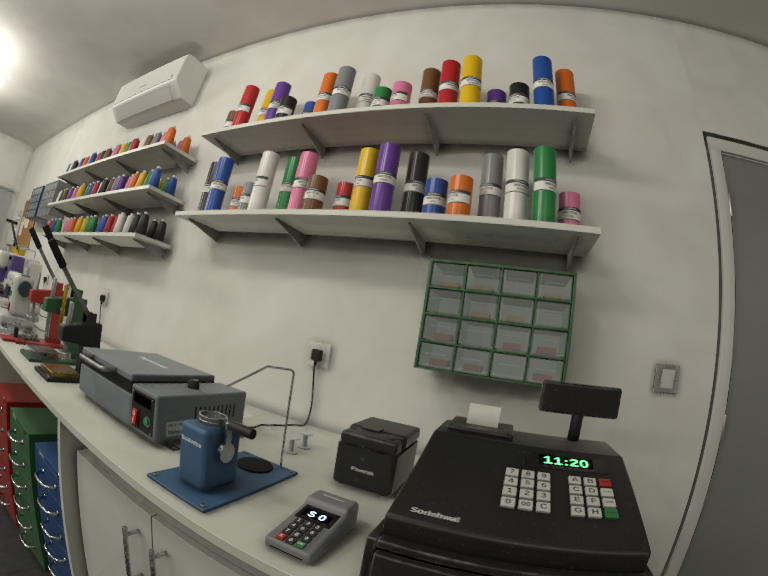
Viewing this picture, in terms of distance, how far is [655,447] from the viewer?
2.782 feet

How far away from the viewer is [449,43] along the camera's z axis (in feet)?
4.376

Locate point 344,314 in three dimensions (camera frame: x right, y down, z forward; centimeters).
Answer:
(-13.3, 8.9, 126.0)

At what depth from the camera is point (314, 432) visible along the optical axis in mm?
1148

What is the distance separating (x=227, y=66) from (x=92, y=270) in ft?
5.020

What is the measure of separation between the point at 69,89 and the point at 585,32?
3.703 metres

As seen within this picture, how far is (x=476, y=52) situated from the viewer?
1284 millimetres

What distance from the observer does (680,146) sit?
959 millimetres

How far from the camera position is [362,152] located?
1179 mm

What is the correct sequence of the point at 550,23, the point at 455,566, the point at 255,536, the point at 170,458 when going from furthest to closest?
the point at 550,23 → the point at 170,458 → the point at 255,536 → the point at 455,566

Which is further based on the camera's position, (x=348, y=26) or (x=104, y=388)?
(x=348, y=26)

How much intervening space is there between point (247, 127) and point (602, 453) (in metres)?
1.504

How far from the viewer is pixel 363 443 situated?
756 millimetres

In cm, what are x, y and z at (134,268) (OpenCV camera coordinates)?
(-135.2, -10.6, 173.3)

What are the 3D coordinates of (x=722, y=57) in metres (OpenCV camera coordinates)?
(1.433, -0.976, 0.911)

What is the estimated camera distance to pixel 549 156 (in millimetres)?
942

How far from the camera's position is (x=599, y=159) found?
1.059 m

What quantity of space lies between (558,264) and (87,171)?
2738 millimetres

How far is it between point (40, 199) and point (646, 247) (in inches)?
165.76

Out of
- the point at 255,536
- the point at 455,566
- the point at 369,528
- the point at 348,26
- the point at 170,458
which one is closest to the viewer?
the point at 455,566

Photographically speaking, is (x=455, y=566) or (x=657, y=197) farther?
(x=657, y=197)

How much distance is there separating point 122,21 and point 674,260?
9.655 ft

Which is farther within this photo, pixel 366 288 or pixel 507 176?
pixel 366 288
